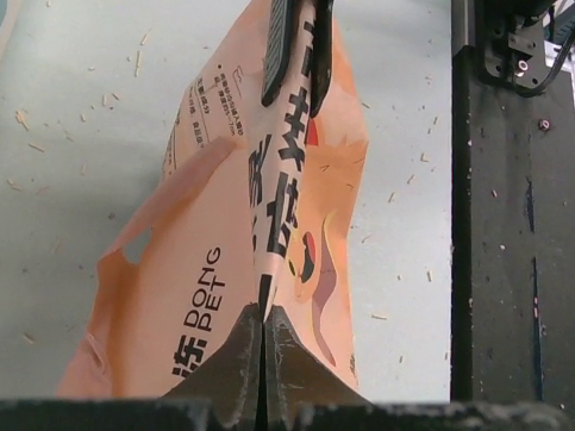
The depth of the point at [191, 264] is 172 mm.
From the point at [352, 141] to the point at [297, 14] it is 84 mm.
Comparing how far the point at [2, 308] and the point at [219, 149] are from the camera, the nearer is the point at [219, 149].
